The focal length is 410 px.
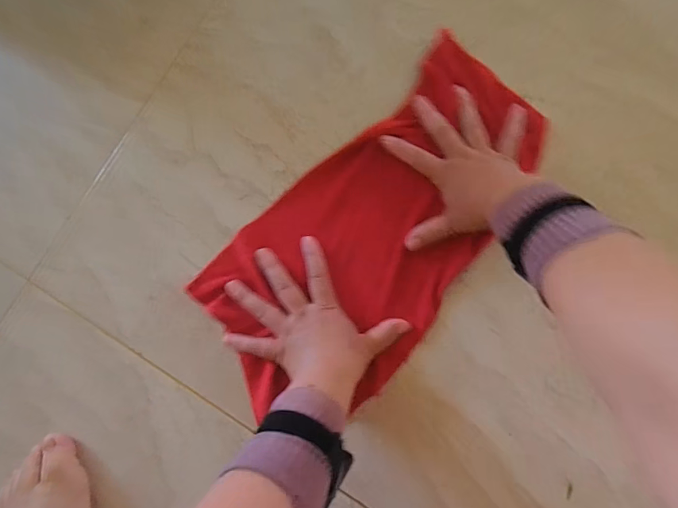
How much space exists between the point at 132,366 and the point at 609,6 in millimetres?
653

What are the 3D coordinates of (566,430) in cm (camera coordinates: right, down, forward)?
(23.0, 17.9, 41.5)

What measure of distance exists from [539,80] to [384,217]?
0.232 m

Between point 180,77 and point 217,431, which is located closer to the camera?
point 217,431

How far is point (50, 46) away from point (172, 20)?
0.153 metres

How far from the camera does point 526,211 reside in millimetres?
324

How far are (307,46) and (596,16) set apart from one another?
32.0 centimetres

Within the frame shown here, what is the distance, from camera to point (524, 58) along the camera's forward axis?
45.9 cm

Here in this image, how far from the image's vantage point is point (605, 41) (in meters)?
0.447

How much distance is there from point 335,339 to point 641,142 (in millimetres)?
386

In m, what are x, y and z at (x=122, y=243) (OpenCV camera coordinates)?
(-0.247, -0.011, 0.468)

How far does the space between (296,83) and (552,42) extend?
289 mm

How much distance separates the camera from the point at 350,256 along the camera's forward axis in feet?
1.456

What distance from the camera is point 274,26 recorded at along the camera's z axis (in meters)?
0.485

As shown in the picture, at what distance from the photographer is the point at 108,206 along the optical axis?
1.559ft

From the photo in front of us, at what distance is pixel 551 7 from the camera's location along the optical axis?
0.456 metres

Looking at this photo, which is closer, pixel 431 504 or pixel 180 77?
pixel 431 504

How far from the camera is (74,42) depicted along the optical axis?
0.507 metres

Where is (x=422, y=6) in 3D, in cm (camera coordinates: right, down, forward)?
(9.6, -28.4, 47.1)

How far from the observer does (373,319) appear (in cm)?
44.0
